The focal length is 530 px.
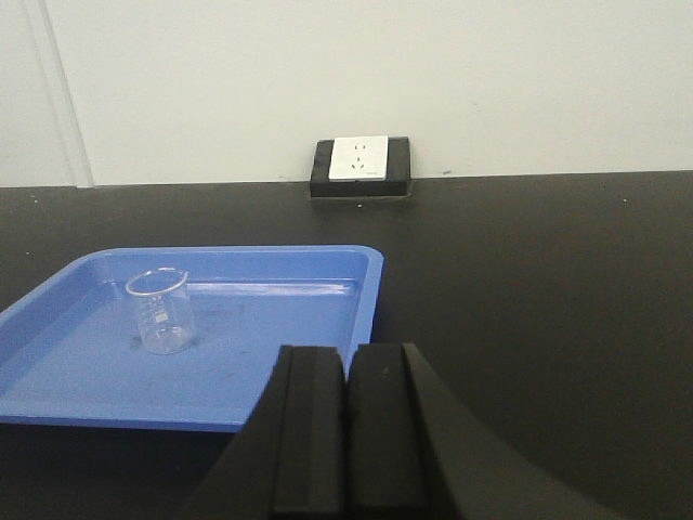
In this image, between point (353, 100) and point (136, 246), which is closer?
point (136, 246)

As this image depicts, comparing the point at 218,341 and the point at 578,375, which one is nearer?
the point at 578,375

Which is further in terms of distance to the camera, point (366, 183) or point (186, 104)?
point (186, 104)

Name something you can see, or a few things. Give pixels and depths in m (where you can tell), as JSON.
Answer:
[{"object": "blue tray", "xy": [271, 326], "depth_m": 0.473}, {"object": "beaker", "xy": [159, 311]}]

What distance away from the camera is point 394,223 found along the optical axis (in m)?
0.681

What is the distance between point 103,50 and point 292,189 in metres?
0.382

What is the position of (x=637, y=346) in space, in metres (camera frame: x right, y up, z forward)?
(0.219, -0.078, 0.407)

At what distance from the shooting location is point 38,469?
1.105 feet

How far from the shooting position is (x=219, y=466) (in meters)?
0.077

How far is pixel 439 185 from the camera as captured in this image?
812mm

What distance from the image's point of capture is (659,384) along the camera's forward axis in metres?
0.366

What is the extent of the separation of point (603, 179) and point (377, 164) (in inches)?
12.86

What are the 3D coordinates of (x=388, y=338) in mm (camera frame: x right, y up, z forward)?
(34, -79, 442)

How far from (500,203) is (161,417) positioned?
1.741 feet

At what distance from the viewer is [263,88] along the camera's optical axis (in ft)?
2.795

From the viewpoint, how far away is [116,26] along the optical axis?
33.69 inches

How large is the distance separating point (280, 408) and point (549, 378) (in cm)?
33.5

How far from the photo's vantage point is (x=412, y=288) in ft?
1.700
